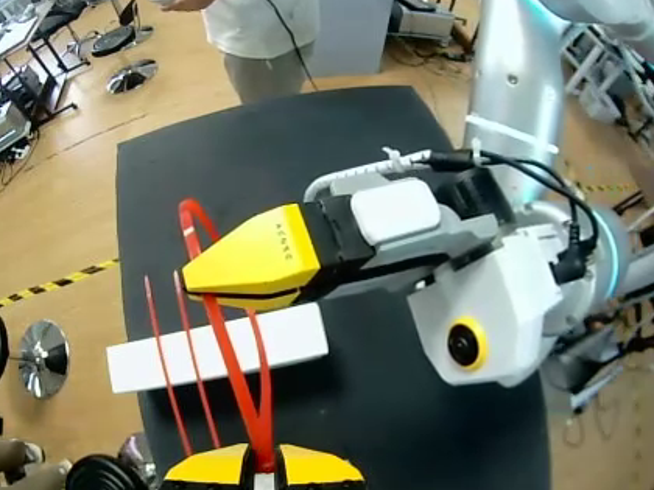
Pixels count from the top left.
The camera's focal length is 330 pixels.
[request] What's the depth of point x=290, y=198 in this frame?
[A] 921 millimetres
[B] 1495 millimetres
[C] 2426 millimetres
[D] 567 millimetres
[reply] D
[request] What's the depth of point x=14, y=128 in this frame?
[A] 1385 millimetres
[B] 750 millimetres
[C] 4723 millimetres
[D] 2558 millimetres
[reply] A
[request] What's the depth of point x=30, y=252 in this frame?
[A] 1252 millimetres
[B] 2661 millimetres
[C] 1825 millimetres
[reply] A
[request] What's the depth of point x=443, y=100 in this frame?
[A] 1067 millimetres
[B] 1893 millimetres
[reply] B
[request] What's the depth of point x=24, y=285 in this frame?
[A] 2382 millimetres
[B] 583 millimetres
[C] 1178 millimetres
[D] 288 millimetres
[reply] C
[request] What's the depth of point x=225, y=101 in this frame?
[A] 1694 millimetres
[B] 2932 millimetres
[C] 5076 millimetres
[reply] A
